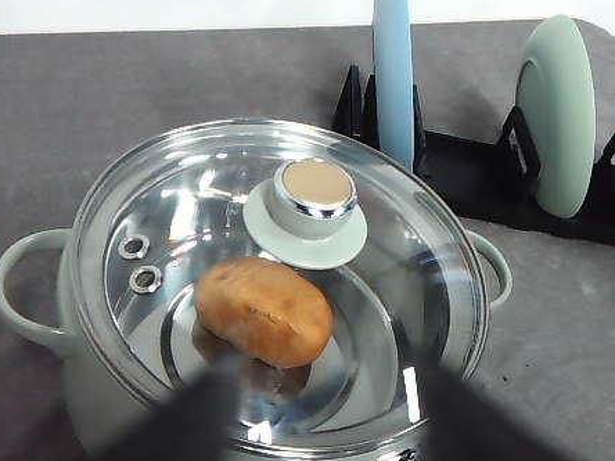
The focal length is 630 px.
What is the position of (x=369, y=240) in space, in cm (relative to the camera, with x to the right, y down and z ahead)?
(4.6, 0.7, 46.6)

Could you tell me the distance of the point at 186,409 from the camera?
0.326 feet

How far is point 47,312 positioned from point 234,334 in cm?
15.8

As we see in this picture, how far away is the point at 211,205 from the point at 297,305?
0.094m

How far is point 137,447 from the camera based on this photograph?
8.9 centimetres

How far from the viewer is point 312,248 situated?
331 mm

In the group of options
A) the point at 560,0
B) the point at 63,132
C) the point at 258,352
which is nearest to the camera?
the point at 258,352

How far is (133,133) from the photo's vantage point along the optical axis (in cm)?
62.4

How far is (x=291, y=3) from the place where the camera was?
81.7 cm

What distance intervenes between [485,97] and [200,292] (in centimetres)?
56.0

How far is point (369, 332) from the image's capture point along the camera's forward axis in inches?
18.63

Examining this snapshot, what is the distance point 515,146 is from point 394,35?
0.237 m

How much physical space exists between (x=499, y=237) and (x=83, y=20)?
51.9 cm

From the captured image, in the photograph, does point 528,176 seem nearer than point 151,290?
No

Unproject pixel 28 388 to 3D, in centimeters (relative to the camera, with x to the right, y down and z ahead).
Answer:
(-18.4, 10.4, 43.0)

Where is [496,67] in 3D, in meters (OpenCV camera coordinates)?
(0.274, -0.237, 0.898)

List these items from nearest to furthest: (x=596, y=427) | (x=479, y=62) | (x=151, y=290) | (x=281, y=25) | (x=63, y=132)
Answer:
1. (x=151, y=290)
2. (x=596, y=427)
3. (x=63, y=132)
4. (x=281, y=25)
5. (x=479, y=62)

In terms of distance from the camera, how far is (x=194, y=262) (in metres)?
0.433

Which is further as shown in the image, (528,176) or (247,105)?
(247,105)

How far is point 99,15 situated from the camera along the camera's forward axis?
724mm

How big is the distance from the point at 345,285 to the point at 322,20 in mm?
495

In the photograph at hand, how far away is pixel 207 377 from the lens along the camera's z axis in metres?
0.111
